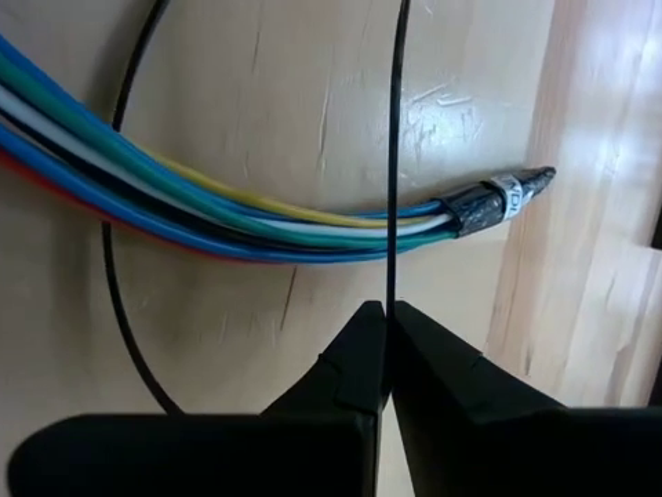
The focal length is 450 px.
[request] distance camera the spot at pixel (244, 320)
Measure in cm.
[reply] 9.5 cm.
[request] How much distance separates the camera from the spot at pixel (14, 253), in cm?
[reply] 6.6 cm.
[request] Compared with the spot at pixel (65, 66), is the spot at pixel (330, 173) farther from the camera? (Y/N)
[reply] Y.
